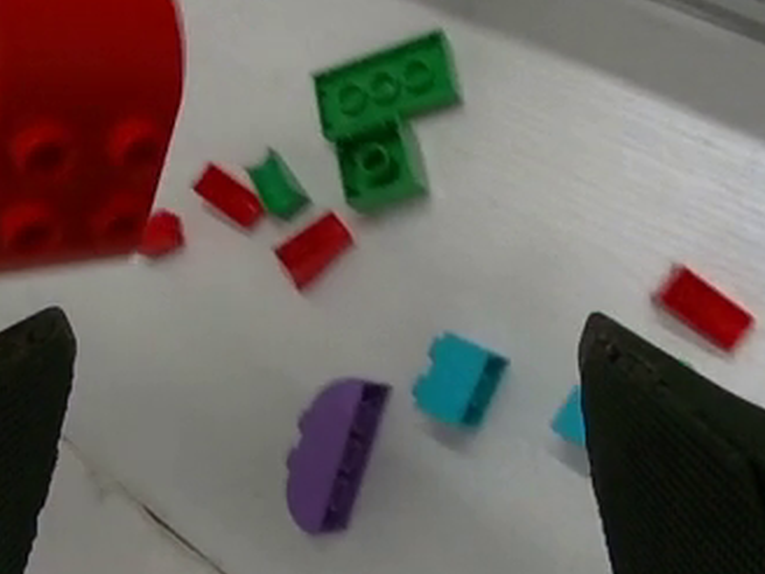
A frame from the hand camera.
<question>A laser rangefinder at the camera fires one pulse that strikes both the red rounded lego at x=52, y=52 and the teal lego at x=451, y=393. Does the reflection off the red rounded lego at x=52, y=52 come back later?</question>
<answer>no</answer>
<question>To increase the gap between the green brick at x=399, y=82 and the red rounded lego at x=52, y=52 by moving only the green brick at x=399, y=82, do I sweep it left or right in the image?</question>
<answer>right</answer>
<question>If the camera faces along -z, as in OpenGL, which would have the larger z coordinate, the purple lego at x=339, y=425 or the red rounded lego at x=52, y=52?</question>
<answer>the red rounded lego</answer>
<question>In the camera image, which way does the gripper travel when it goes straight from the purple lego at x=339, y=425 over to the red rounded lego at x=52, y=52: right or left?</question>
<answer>left</answer>
